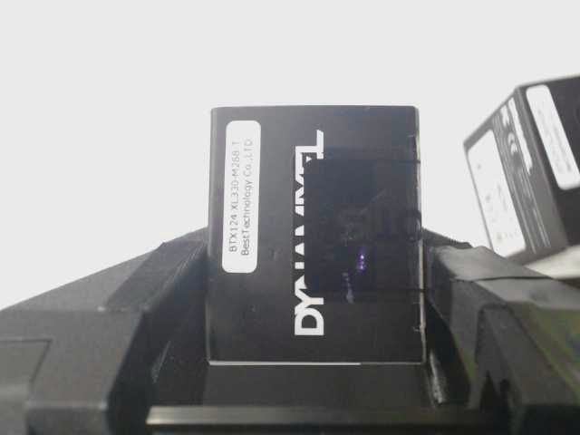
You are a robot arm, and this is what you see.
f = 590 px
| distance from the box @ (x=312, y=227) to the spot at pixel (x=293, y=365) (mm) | 30 |
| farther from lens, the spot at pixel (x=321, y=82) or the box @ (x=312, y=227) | spot at pixel (x=321, y=82) |
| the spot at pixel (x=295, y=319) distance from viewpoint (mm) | 124 |
